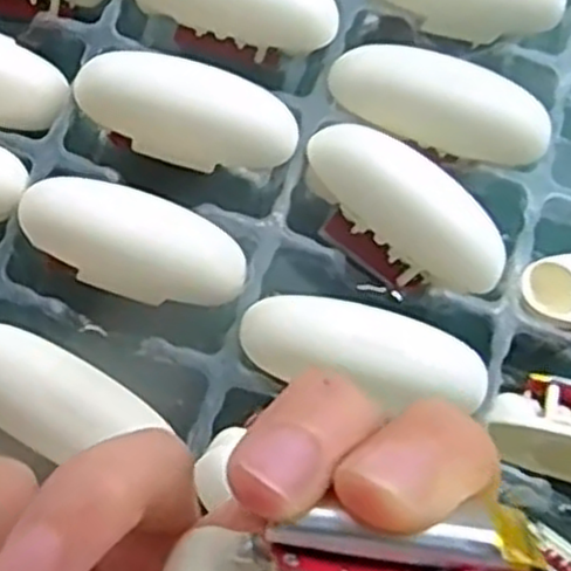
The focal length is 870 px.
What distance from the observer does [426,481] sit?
4.68 inches

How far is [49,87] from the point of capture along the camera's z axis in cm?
25.6

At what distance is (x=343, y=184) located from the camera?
26.9 cm

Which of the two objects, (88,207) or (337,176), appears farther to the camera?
(337,176)

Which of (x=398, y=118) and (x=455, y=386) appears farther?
(x=398, y=118)

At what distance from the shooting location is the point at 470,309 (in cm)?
26.2

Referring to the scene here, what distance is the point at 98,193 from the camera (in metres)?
0.241

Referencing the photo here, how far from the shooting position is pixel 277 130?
0.261 m

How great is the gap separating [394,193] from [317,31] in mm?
58

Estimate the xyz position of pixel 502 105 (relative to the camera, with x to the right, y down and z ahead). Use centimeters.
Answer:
(6.4, -5.5, 27.5)

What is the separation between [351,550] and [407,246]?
15.9 cm

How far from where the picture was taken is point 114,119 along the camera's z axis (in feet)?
0.839

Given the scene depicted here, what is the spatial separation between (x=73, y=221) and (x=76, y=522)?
140 mm

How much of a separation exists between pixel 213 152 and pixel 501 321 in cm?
9.6

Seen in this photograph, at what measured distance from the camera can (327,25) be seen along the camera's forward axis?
0.278m

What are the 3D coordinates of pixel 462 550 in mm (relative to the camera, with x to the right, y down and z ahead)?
(22, 34, 118)

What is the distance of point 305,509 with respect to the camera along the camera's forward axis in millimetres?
119

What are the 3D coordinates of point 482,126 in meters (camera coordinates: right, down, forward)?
(0.059, -0.048, 0.276)

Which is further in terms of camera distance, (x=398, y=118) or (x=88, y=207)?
(x=398, y=118)

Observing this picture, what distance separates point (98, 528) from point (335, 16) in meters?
0.205

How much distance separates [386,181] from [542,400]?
78mm
